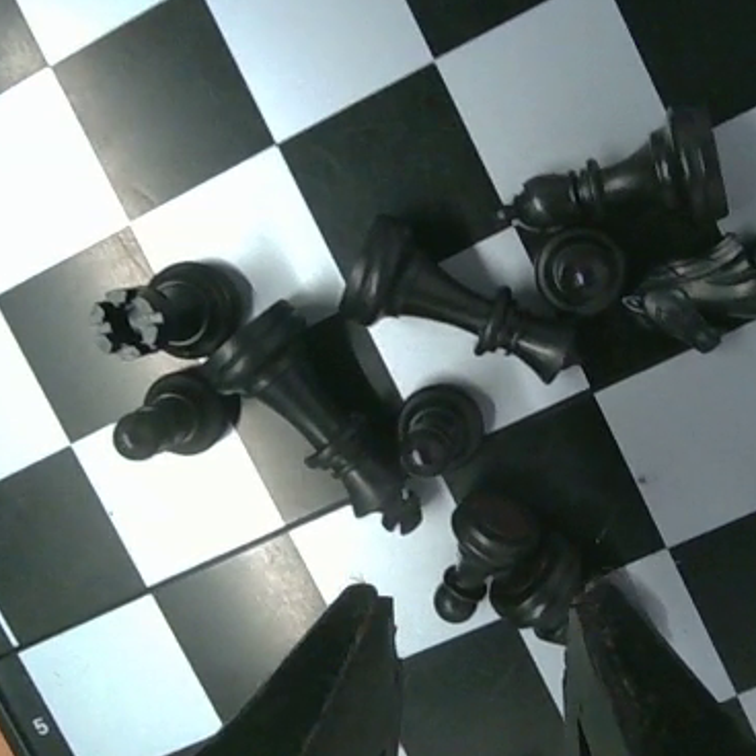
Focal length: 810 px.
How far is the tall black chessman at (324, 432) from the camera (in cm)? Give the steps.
True span ≈ 4.5 cm
Edges: (240, 331), (406, 530)
Span in pixels = √((406 − 240)² + (530 − 331)²) = 259 px
Depth = focal length × true span / span in pixels = 810 × 4.5 / 259 = 14.1 cm
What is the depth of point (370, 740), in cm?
8.2
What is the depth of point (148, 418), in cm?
13.2
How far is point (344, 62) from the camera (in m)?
0.140
